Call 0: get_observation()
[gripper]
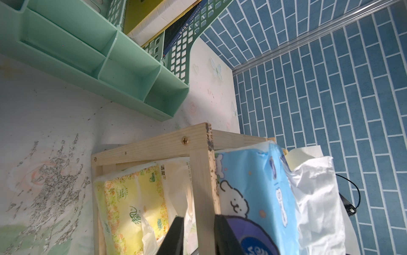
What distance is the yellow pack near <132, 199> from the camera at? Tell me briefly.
Looks like 210 mm.
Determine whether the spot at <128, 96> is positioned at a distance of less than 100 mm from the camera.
nope
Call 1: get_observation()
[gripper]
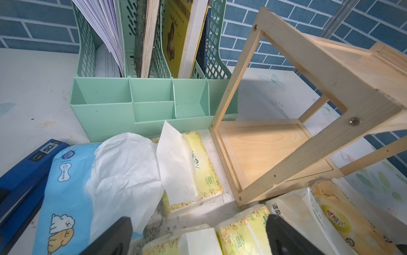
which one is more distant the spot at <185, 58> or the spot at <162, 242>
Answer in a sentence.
I think the spot at <185, 58>.
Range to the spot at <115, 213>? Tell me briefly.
About 160 mm.
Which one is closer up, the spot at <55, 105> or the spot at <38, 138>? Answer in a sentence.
The spot at <38, 138> is closer.
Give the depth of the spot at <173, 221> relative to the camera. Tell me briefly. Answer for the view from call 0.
Approximately 85 mm.
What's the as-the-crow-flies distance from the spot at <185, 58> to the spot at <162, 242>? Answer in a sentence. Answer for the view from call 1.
My estimate is 341 mm.
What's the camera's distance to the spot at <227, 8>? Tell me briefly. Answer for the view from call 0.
Depth: 530 mm.
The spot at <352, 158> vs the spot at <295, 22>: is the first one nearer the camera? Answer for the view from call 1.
yep
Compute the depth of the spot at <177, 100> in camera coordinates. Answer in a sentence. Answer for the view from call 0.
The spot at <177, 100> sits about 352 mm away.
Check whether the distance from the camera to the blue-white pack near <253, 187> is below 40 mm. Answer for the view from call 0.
nope
